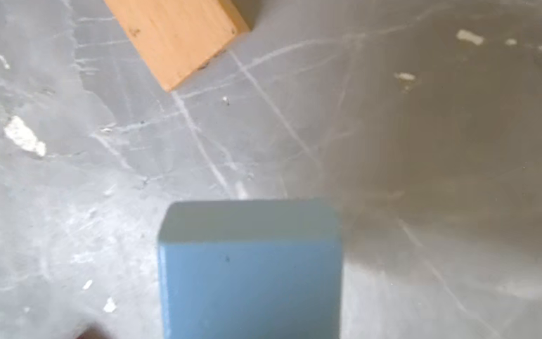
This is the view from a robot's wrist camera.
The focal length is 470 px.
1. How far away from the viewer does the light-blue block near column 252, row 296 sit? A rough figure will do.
Seen from the camera, the light-blue block near column 252, row 296 lies at a depth of 78 mm.
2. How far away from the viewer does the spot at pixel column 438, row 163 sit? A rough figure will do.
Seen from the camera, the spot at pixel column 438, row 163 lies at a depth of 130 mm.
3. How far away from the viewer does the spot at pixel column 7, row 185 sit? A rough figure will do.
Seen from the camera, the spot at pixel column 7, row 185 lies at a depth of 152 mm.
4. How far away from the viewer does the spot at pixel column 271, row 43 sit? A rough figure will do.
Seen from the camera, the spot at pixel column 271, row 43 lies at a depth of 128 mm.
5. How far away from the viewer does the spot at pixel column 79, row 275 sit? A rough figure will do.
Seen from the camera, the spot at pixel column 79, row 275 lies at a depth of 157 mm.
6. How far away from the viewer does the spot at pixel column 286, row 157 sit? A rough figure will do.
Seen from the camera, the spot at pixel column 286, row 157 lies at a depth of 136 mm.
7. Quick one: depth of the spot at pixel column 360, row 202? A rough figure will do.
The spot at pixel column 360, row 202 lies at roughly 136 mm from the camera.
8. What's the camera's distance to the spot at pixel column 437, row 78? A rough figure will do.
The z-distance from the camera to the spot at pixel column 437, row 78 is 124 mm.
